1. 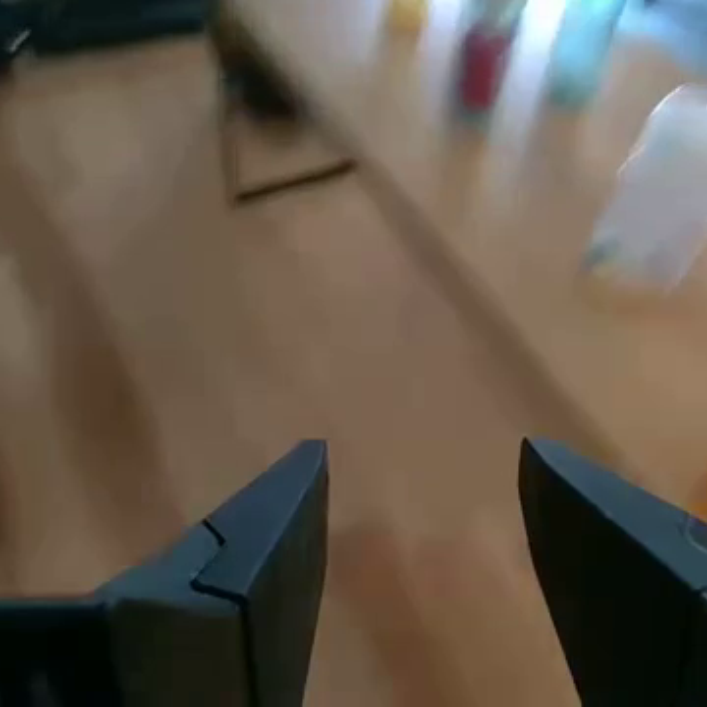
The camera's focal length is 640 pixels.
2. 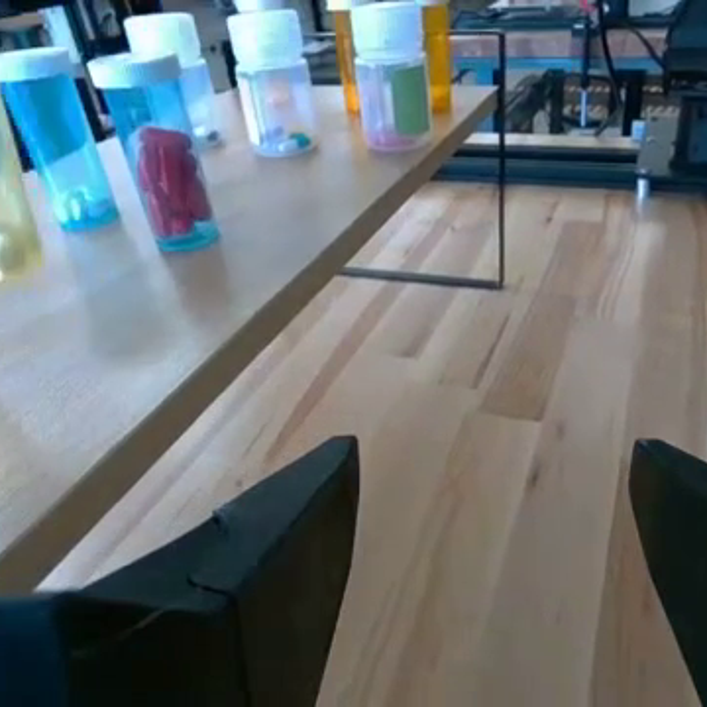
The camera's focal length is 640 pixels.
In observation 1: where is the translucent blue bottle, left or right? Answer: right
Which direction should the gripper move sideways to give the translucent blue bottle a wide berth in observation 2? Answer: right
